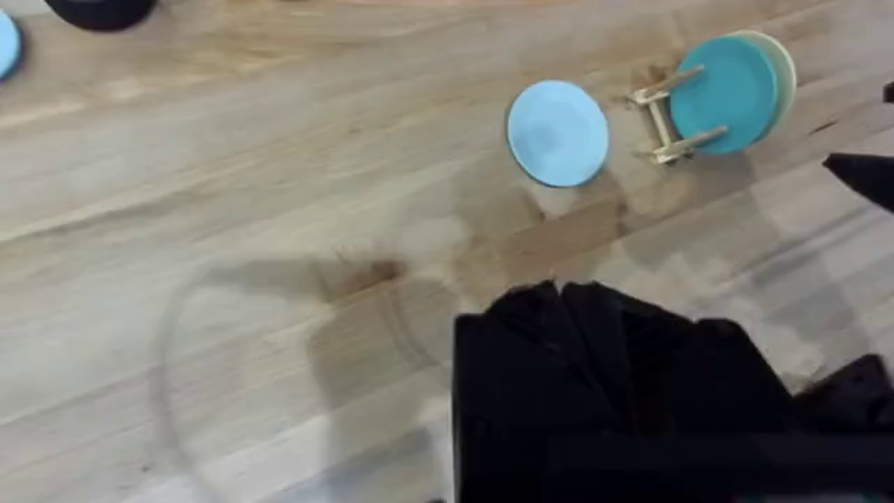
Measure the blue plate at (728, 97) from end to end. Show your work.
Actual size ≈ 11.3 cm
Endpoints: (723, 37), (723, 152)
Apparent size = 152 - 37 = 115 px
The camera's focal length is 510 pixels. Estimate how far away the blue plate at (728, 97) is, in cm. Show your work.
Depth = focal length · actual size / apparent size = 510 · 11.3 / 115 = 50.1 cm
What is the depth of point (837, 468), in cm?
10.6
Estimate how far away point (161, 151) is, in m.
0.445
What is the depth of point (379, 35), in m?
0.507
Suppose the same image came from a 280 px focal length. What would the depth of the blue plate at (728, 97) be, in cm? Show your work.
Depth = focal length · actual size / apparent size = 280 · 11.3 / 115 = 27.5 cm
